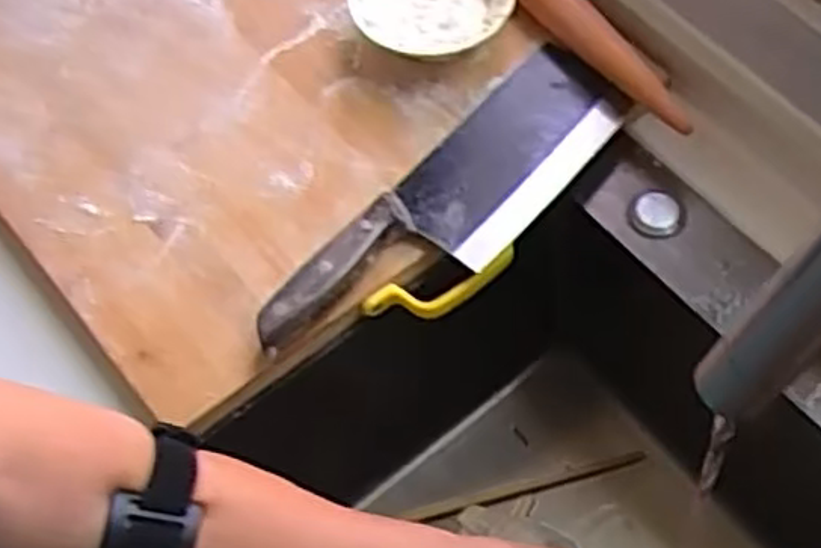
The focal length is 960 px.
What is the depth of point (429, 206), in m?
0.59
